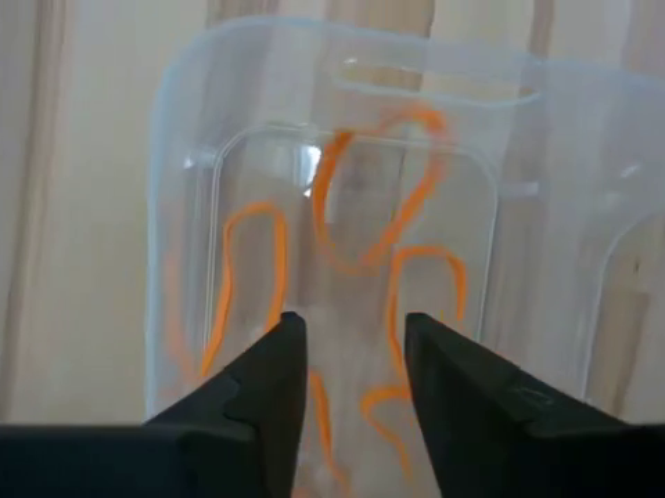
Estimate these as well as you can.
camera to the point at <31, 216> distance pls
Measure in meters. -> About 0.16m
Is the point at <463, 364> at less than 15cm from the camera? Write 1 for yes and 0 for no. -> 1
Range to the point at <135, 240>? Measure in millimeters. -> About 169mm
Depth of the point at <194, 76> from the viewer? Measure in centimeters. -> About 17cm
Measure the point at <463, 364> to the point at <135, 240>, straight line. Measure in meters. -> About 0.14m
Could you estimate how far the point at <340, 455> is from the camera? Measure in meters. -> About 0.20m
